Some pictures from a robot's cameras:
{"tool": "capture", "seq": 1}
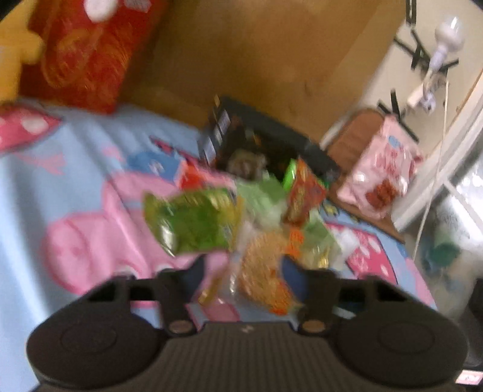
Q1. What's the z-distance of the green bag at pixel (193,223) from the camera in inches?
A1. 7.2 inches

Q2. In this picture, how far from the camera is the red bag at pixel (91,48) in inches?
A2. 7.1 inches

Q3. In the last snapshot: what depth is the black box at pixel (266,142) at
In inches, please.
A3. 10.1 inches

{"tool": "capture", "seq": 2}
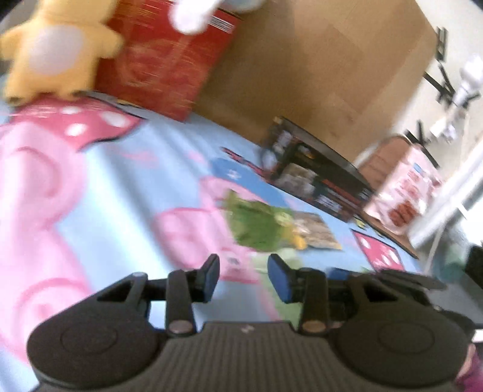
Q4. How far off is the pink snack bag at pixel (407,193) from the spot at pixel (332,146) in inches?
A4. 9.1 inches

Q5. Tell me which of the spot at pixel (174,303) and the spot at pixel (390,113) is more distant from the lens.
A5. the spot at pixel (390,113)

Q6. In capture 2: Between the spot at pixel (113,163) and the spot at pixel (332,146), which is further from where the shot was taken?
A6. the spot at pixel (332,146)

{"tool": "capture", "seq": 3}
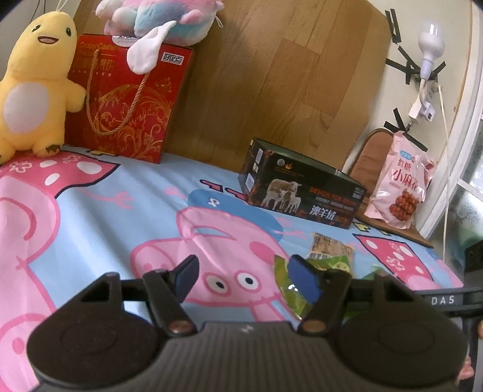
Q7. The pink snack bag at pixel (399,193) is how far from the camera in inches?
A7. 18.1 inches

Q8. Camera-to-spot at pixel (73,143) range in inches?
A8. 11.2 inches

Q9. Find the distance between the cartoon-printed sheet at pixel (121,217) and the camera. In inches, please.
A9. 7.5 inches

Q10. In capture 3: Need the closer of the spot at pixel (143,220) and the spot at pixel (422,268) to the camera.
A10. the spot at pixel (143,220)

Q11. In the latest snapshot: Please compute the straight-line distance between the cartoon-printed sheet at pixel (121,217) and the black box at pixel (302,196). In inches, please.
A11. 9.7 inches

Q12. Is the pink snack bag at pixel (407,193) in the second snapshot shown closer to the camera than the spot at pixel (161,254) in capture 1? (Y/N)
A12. N

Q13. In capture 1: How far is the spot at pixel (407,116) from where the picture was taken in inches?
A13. 17.9 inches

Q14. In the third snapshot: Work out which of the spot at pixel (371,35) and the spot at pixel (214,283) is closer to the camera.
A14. the spot at pixel (214,283)

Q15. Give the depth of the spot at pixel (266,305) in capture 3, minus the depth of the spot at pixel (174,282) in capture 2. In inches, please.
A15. 3.1 inches

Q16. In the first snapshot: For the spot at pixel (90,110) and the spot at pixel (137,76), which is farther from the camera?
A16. the spot at pixel (137,76)

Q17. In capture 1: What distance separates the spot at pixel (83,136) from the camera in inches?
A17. 7.7 inches

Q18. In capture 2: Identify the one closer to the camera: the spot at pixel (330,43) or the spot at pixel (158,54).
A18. the spot at pixel (158,54)

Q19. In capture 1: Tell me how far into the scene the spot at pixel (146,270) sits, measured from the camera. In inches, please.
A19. 5.6 inches

